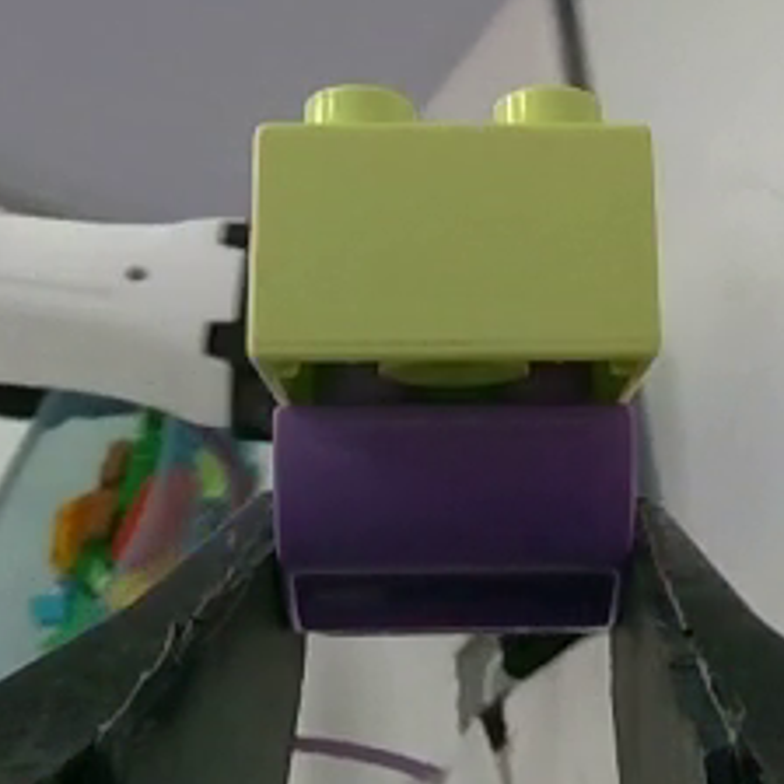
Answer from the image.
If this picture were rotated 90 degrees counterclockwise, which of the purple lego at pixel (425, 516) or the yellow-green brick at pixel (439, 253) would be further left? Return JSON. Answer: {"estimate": "the yellow-green brick"}
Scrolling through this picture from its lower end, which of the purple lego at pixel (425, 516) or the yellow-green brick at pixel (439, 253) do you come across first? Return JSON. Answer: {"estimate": "the purple lego"}
